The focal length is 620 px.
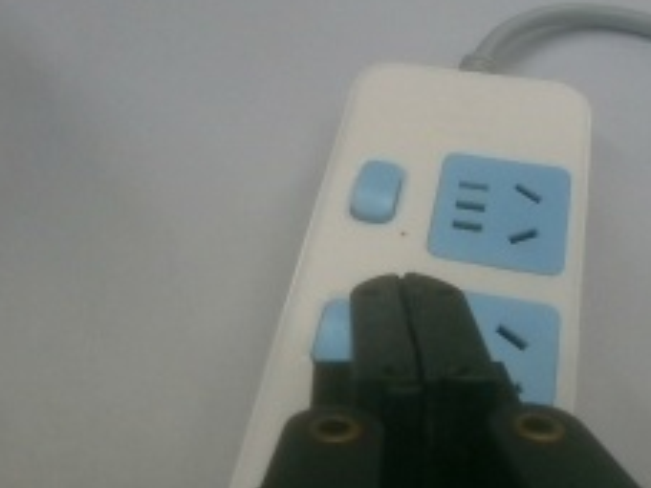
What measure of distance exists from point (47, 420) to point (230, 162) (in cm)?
9.9

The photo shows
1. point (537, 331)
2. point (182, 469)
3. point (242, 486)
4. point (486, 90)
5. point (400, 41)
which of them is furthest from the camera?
point (400, 41)

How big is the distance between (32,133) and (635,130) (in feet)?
0.689

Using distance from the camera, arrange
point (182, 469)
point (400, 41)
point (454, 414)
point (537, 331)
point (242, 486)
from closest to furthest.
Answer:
point (454, 414)
point (242, 486)
point (537, 331)
point (182, 469)
point (400, 41)

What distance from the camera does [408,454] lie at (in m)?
0.078

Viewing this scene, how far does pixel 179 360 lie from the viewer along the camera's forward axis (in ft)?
0.585

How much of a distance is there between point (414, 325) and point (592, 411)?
9.5 centimetres

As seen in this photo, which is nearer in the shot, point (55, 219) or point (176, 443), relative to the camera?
point (176, 443)

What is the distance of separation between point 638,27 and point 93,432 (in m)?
0.229

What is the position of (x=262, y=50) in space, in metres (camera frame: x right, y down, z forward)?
(-0.024, -0.073, 0.242)

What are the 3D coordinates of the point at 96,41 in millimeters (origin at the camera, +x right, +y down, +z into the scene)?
(-90, -79, 252)

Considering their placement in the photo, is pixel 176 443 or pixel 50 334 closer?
pixel 176 443

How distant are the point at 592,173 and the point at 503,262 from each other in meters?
0.070

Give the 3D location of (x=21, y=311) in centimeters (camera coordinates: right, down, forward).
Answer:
(-9.3, 2.1, 19.1)

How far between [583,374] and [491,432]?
0.109 meters

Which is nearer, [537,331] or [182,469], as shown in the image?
[537,331]

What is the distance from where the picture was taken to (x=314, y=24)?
24.7cm

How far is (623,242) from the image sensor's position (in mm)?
186

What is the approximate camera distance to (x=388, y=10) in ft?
0.813

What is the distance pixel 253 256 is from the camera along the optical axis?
0.194 meters

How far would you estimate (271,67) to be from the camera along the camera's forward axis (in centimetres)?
23.6

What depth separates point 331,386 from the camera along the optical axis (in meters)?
0.089

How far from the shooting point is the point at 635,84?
0.715ft
